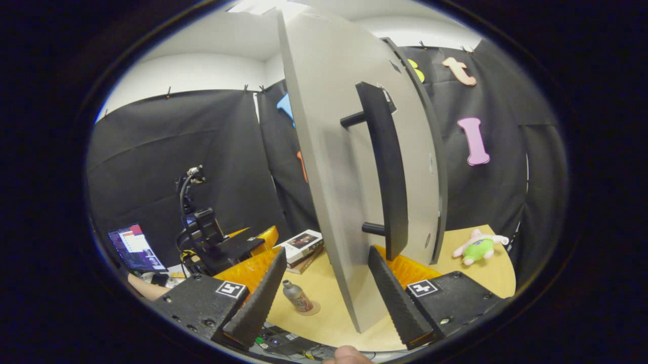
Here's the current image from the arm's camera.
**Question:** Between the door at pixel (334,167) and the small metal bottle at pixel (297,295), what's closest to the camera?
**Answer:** the door

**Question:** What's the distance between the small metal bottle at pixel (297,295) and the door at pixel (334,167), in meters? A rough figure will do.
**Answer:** ~0.50 m

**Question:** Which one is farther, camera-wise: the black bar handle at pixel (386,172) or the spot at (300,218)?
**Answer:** the spot at (300,218)

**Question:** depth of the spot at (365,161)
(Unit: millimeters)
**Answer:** ~130 mm

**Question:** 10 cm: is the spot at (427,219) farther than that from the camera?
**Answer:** yes

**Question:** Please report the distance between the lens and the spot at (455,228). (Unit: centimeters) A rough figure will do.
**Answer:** ~64 cm

